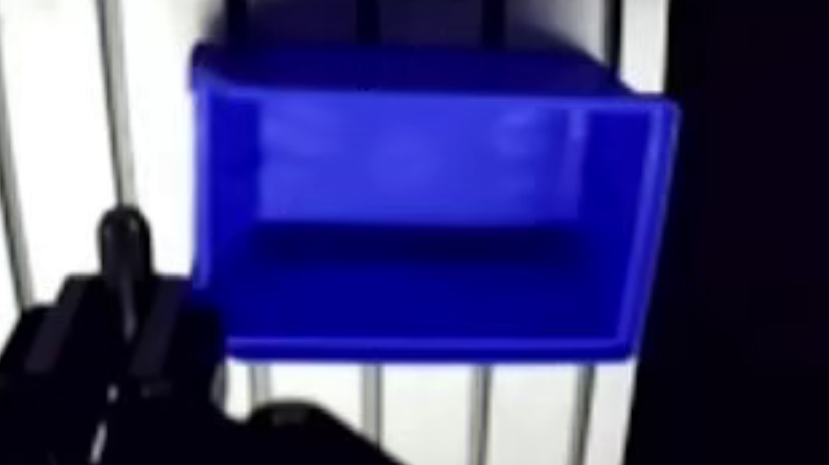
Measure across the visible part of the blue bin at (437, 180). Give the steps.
Real size: about 17.2 cm
Edge pixels: (200, 202), (665, 208)
Size in the image = sqrt((665 - 200)^2 + (208 - 202)^2) = 465 px
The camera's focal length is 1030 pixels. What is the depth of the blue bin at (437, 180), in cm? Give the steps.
Distance from the camera = focal length * real size / size in the image = 1030 * 17.2 / 465 = 38.1 cm
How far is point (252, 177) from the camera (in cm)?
41.0
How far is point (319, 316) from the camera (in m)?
0.384
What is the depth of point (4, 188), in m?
0.419
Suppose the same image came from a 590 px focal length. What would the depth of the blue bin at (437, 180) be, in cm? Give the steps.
Distance from the camera = focal length * real size / size in the image = 590 * 17.2 / 465 = 21.8 cm
